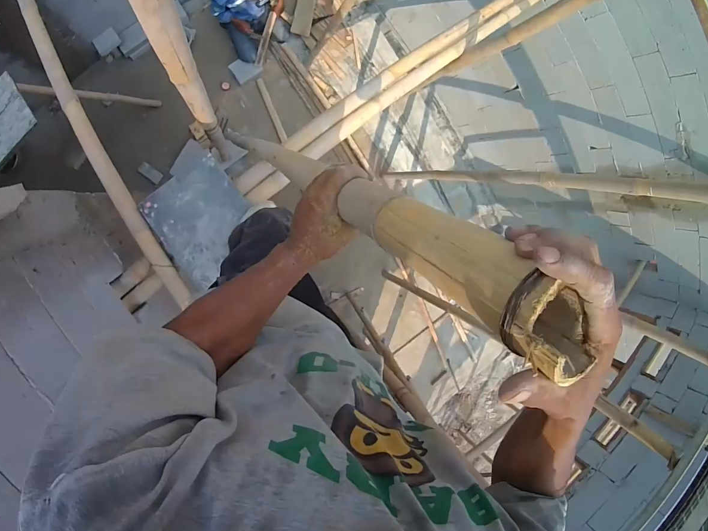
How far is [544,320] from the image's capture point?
22.0 centimetres

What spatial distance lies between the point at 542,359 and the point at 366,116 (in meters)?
1.224

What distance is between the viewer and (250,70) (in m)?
2.270

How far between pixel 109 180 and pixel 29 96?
2.099 m

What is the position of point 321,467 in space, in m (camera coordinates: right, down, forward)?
(-0.015, 0.127, 0.207)

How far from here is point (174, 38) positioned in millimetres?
405

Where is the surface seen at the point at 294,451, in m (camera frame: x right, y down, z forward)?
(-0.033, 0.121, 0.216)

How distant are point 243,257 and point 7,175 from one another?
248.0 cm

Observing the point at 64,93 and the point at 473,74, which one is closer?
the point at 64,93

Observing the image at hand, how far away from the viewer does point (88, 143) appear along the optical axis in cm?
88.9

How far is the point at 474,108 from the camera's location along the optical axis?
2490 mm

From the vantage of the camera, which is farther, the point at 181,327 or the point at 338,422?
the point at 181,327

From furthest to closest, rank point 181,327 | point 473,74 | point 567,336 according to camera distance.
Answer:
point 473,74 > point 181,327 > point 567,336

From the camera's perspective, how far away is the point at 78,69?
1809mm

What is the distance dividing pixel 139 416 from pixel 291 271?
258 millimetres

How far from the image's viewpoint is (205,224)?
1081 mm

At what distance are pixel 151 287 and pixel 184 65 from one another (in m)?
0.805

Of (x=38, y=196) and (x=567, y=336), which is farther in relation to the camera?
(x=38, y=196)

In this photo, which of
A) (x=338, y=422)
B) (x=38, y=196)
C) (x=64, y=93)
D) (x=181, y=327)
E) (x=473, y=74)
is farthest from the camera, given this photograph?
(x=473, y=74)

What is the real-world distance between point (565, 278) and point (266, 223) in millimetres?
560

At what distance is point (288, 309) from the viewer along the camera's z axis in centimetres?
51.4

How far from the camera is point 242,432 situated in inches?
8.85

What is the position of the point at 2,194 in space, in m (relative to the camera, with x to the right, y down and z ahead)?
(-0.708, -0.131, 0.485)
